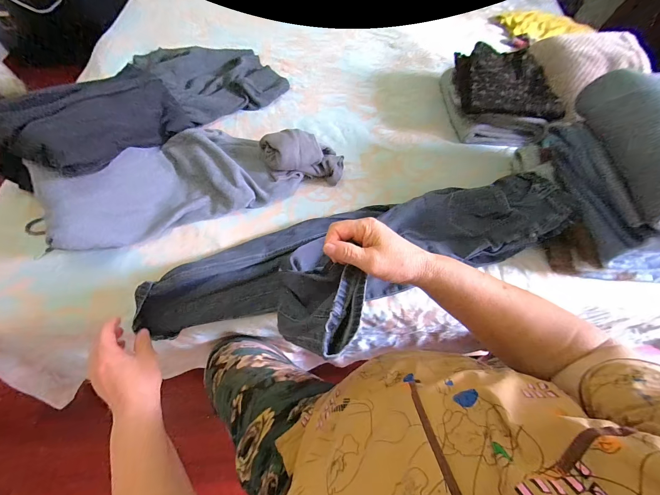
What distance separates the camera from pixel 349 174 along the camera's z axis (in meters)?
0.738

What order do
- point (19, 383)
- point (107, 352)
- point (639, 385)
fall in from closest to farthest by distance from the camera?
point (639, 385)
point (107, 352)
point (19, 383)

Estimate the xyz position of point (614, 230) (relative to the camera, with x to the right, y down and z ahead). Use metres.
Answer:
(0.558, -0.034, 0.567)

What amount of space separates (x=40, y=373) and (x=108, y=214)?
55.8 centimetres

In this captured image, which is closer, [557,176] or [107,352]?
[107,352]

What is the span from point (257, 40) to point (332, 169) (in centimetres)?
71.6

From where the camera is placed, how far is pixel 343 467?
0.253 m

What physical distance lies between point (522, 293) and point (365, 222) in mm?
198

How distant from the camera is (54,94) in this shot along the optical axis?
1.809 ft

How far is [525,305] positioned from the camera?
1.065 feet

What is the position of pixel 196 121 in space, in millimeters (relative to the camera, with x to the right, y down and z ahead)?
(-356, -337, 771)

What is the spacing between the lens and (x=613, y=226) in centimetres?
56.5

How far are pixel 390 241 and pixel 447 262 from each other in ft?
0.245

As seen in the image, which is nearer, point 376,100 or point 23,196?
point 23,196

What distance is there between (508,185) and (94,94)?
3.031 feet

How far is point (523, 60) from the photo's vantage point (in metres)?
0.800

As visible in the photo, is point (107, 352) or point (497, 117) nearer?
point (107, 352)

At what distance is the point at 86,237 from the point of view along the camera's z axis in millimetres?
530

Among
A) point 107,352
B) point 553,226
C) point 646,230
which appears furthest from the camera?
point 553,226

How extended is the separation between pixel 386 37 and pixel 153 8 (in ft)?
2.937

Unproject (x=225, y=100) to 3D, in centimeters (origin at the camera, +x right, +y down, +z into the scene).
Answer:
(-29.5, -41.7, 81.7)

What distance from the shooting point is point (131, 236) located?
0.590 metres

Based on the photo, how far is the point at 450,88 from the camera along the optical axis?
2.753 feet
